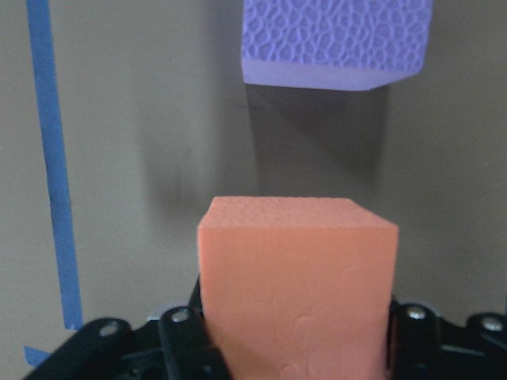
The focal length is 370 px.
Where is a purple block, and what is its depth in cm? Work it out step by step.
Position in the image: (337, 40)
Edges: (242, 45), (426, 45)
Size in pixels = 426 - 242 = 184 px
Real size ≈ 5.9 cm
Distance from the camera = focal length · real size / size in pixels = 370 · 5.9 / 184 = 11.9 cm
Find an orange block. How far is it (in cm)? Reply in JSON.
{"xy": [297, 286], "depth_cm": 10.6}
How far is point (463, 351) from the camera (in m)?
0.092
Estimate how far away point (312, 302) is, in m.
0.107
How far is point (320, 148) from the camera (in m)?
0.188
